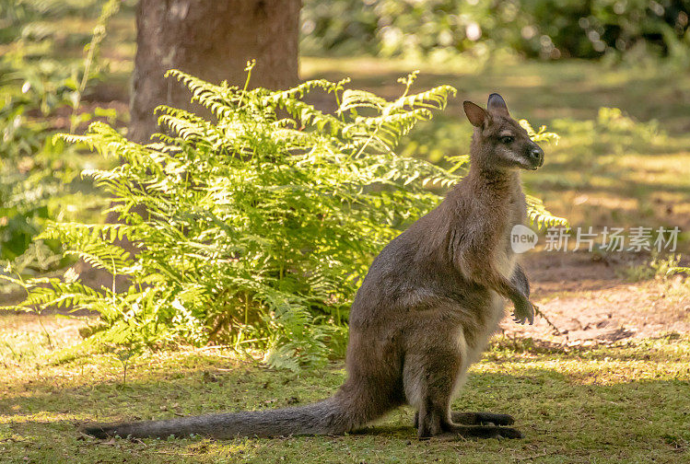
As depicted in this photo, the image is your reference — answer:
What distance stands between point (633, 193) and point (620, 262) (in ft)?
11.9

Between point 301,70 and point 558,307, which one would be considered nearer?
point 558,307

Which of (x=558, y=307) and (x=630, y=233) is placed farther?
(x=630, y=233)

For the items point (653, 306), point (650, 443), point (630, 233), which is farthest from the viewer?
point (630, 233)

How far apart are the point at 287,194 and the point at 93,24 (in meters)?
23.4

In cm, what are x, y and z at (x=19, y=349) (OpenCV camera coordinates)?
(-215, 78, 1089)

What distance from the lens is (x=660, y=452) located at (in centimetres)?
722

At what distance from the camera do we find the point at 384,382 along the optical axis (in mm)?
7958

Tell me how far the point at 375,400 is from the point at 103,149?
11.5 feet

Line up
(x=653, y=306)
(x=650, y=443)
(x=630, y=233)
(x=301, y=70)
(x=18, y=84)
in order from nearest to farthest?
(x=650, y=443) < (x=653, y=306) < (x=630, y=233) < (x=18, y=84) < (x=301, y=70)

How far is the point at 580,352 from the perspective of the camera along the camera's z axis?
1063 cm

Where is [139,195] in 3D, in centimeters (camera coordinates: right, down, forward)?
(-144, -25, 1153)

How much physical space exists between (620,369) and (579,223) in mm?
6952

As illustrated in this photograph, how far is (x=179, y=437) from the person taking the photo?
787 centimetres

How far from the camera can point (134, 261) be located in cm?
1121

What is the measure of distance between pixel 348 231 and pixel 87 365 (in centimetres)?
193

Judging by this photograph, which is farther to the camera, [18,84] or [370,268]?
[18,84]

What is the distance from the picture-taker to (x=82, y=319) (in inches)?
421

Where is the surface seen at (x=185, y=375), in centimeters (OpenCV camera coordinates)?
(-97, 87, 1003)

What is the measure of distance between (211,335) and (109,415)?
2379mm

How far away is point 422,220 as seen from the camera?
8867 mm

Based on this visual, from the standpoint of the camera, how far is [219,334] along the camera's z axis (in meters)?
11.0

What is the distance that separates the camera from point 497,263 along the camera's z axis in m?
8.23
